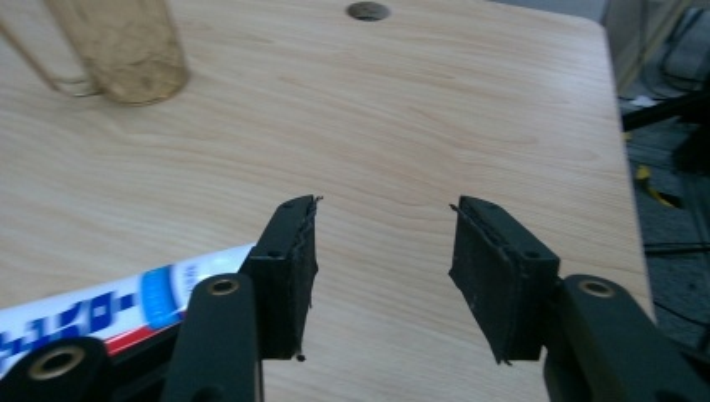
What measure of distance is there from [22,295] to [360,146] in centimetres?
20.9

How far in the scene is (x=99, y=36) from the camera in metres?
0.243

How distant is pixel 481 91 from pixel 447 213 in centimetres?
14.2

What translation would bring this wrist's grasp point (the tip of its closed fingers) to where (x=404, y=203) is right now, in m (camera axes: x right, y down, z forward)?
(0.022, -0.005, 0.116)

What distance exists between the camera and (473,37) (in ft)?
1.218

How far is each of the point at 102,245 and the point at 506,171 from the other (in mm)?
254

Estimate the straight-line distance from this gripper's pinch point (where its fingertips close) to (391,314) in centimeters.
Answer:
8.7

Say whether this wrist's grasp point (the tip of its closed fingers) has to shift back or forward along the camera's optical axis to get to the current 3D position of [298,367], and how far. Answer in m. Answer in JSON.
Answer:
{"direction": "forward", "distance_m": 0.053}

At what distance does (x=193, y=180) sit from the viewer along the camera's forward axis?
0.237 meters

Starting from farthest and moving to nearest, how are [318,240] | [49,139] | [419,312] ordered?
[49,139] > [318,240] > [419,312]

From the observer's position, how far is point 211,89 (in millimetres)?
301

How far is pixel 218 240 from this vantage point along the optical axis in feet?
0.682

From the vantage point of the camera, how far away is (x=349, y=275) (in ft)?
0.643

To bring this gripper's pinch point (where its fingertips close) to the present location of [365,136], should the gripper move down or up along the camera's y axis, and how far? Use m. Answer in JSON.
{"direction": "up", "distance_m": 0.054}

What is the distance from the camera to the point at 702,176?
1179 mm

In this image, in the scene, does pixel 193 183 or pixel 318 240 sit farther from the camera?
pixel 193 183

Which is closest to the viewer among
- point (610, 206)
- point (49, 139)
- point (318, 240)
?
point (318, 240)

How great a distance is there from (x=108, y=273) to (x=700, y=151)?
1656mm

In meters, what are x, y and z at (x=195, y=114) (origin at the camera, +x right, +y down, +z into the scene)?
(-0.123, -0.066, 0.280)

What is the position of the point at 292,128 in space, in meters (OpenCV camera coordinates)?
(-0.046, -0.054, 0.272)

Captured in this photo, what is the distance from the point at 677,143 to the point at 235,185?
1625mm

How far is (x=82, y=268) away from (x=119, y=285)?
56 millimetres

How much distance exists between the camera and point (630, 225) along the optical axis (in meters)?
0.222

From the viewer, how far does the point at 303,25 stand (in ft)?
1.237

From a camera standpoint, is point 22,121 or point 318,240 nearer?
point 318,240

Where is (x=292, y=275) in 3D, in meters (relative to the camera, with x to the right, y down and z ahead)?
(-0.013, 0.015, 0.074)

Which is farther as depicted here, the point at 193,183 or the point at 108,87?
the point at 108,87
